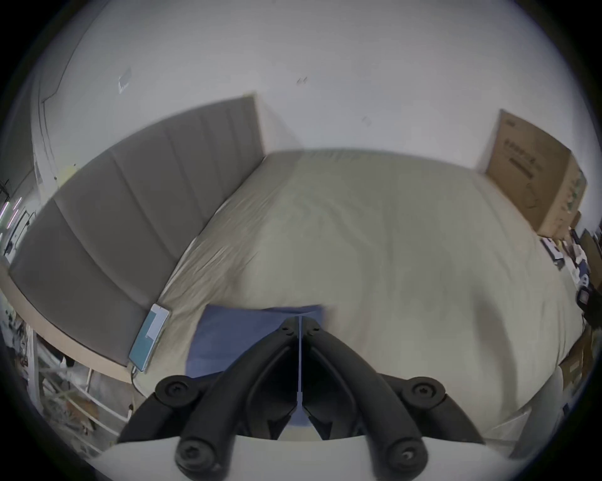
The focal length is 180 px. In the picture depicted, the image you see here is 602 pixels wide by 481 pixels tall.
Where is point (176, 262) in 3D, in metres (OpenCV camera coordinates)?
(-0.347, 0.060, 0.418)

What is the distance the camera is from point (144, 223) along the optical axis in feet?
0.993

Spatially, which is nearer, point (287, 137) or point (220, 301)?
point (220, 301)

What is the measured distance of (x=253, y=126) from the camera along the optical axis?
75.8 centimetres

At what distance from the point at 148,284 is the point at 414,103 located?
1.302 meters

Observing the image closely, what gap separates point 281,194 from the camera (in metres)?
0.602

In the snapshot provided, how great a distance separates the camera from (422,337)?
242mm

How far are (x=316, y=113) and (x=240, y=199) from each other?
63.9 cm

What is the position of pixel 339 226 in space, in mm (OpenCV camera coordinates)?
(101, -40, 463)

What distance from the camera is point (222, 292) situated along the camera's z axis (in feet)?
1.150

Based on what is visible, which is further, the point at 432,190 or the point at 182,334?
the point at 432,190

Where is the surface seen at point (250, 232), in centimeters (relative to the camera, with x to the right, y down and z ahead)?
(-13.9, -2.4, 47.6)

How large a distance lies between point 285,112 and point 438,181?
851mm

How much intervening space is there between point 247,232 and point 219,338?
0.948 feet

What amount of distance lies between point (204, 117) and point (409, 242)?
71.2cm

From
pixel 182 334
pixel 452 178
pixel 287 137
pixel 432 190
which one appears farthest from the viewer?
pixel 287 137

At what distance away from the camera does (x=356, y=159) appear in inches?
31.14

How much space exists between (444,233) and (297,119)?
885mm

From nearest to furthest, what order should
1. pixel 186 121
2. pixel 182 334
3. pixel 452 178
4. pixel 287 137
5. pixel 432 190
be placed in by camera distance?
pixel 182 334 → pixel 186 121 → pixel 432 190 → pixel 452 178 → pixel 287 137

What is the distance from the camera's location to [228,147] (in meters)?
0.589

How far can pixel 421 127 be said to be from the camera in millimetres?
701

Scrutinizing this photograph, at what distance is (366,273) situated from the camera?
1.166 ft

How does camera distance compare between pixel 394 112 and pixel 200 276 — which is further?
pixel 394 112
